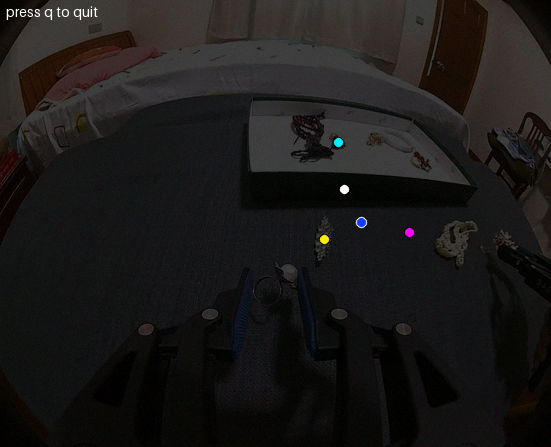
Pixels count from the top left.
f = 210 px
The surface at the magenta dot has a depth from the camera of 7.3 in.
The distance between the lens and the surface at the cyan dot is 10.4 in.
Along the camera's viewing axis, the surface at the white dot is 7.5 in out.
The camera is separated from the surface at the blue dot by 7.5 in.
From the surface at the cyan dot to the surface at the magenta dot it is 6.0 in.
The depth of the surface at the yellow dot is 6.5 in.
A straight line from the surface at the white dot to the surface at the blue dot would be 1.4 in long.
